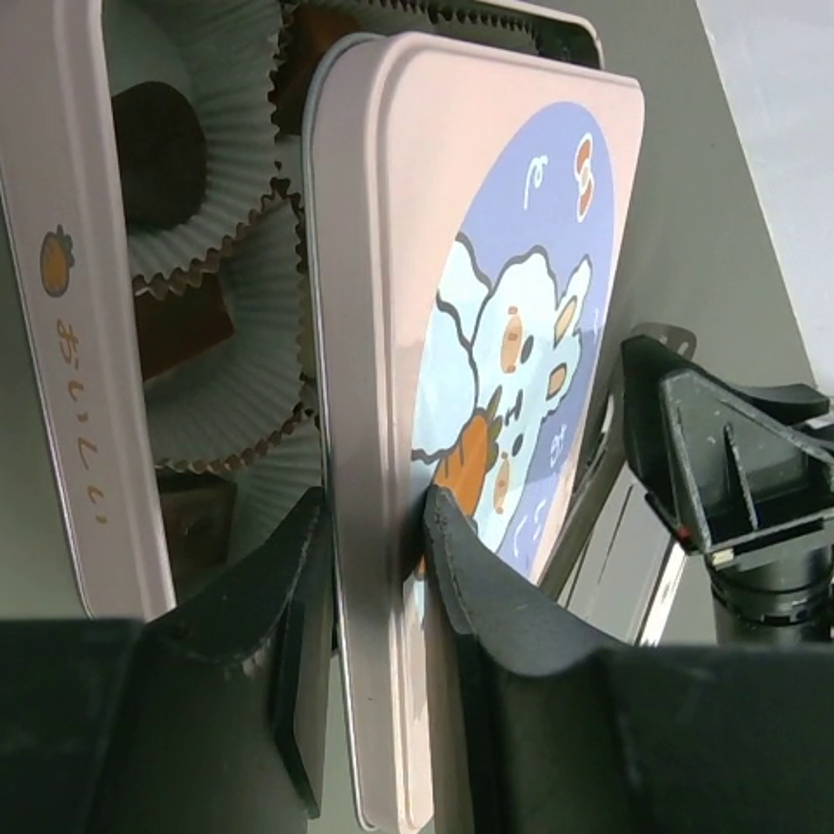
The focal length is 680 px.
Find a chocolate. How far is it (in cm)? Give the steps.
Location: (160, 138)
Edges: (154, 83), (170, 226)
Size in pixels = sqrt((170 - 154)^2 + (226 - 83)^2) = 144 px
Real size: about 3.3 cm
Depth = focal length * real size / size in pixels = 680 * 3.3 / 144 = 15.6 cm
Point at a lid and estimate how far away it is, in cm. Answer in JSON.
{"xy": [469, 198], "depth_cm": 13.2}
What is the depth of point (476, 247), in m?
0.140
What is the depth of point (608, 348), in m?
0.414
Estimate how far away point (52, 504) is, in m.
0.187
